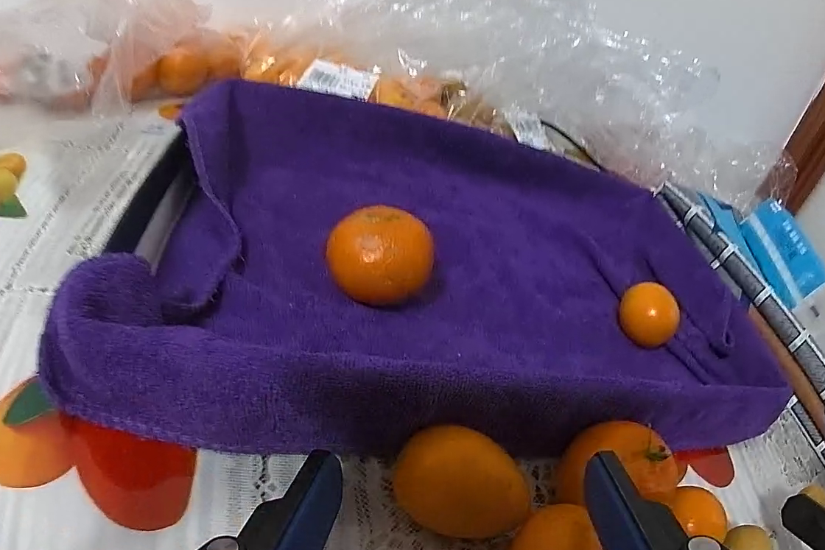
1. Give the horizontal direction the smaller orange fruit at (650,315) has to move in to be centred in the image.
left
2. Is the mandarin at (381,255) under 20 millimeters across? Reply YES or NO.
NO
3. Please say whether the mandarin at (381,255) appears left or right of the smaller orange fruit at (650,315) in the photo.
left
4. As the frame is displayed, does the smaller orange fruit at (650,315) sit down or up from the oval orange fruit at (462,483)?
up
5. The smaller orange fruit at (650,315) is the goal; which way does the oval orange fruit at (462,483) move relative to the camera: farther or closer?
farther
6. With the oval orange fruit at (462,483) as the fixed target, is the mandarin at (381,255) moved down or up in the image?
down
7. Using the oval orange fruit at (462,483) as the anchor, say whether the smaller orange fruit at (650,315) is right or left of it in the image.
right
